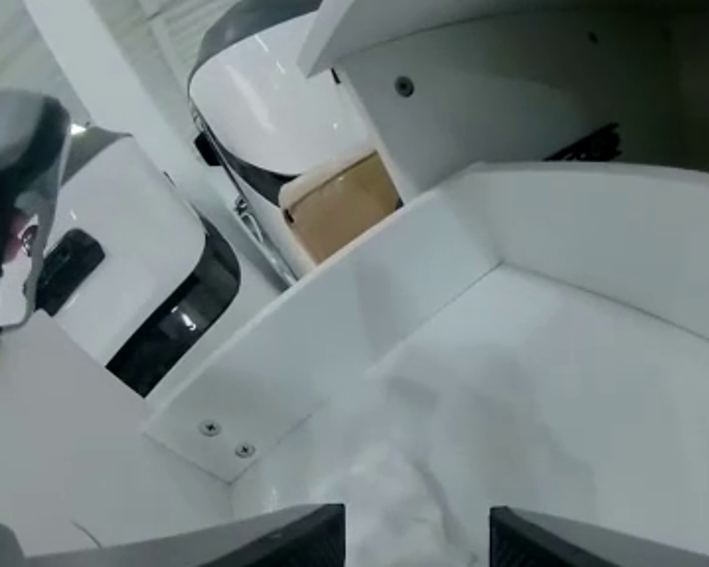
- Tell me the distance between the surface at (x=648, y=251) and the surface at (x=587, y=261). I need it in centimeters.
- 4.0 cm.
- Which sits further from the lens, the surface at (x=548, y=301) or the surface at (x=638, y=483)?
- The surface at (x=548, y=301).
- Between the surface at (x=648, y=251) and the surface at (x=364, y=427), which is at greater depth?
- The surface at (x=364, y=427).
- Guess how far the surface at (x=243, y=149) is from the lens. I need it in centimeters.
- 63.0 cm.
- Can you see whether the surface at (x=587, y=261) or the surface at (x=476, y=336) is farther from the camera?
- The surface at (x=476, y=336).
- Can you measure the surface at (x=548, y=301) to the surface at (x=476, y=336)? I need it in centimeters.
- 5.1 cm.
